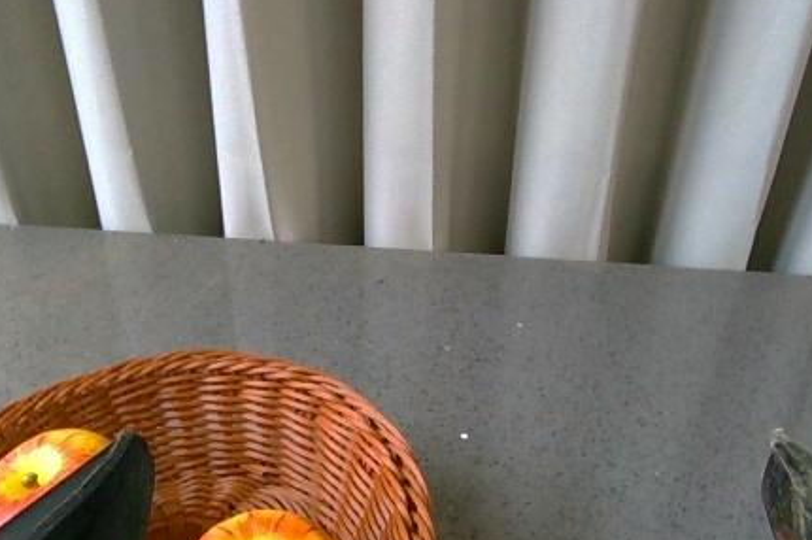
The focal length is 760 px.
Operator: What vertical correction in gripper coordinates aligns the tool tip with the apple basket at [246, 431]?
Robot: 20.0 cm down.
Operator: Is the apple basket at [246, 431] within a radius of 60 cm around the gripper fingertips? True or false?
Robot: True.
